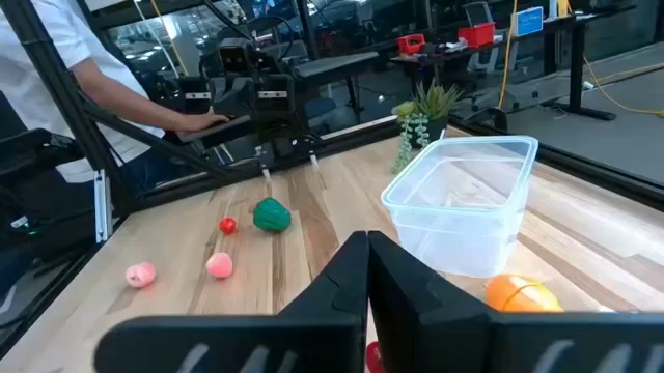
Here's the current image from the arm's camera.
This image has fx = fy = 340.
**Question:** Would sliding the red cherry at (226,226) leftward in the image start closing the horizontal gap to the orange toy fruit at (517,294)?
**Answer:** no

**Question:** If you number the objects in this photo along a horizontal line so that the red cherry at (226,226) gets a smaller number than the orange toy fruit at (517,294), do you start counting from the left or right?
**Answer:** left

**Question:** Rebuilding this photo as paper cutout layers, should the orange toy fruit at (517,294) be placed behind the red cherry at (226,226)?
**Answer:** no

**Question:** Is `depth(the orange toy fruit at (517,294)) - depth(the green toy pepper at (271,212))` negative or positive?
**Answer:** negative

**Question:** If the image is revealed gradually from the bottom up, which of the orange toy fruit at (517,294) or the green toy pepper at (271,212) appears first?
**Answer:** the orange toy fruit

